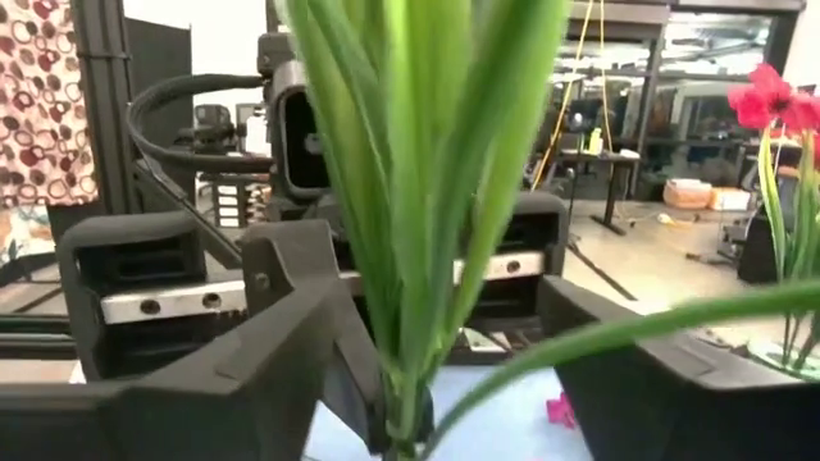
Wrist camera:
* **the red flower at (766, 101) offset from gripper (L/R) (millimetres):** right: 192
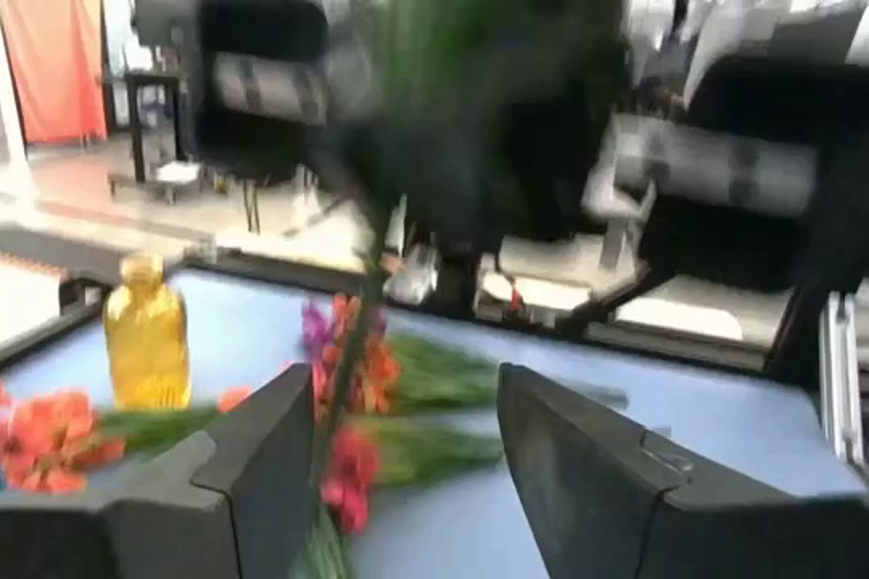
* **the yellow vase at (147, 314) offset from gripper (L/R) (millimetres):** left: 176
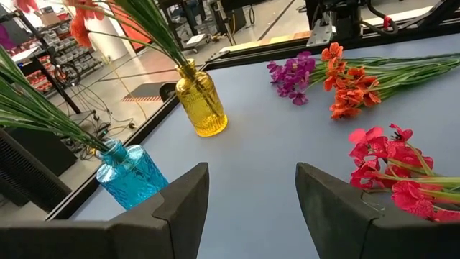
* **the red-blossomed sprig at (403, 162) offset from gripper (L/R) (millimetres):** right: 156
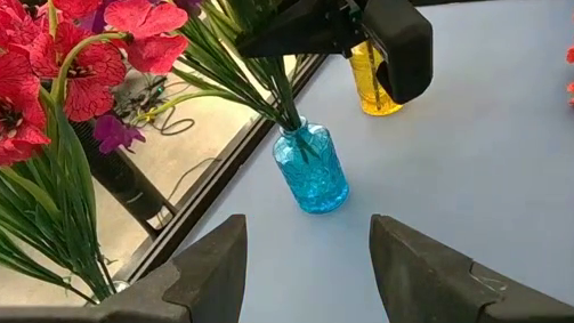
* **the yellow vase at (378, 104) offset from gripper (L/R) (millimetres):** right: 123
